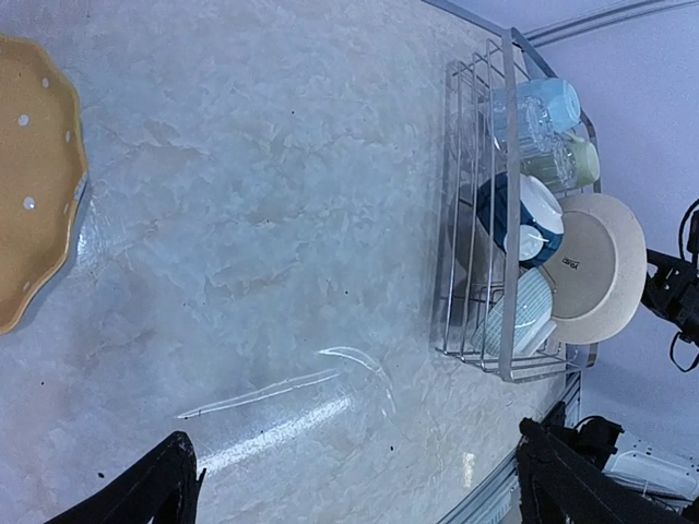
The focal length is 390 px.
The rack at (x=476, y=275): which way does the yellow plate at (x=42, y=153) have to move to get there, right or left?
right
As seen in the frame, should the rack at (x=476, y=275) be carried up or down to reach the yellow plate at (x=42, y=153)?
up
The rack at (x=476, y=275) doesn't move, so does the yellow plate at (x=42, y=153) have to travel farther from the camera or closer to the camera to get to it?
farther
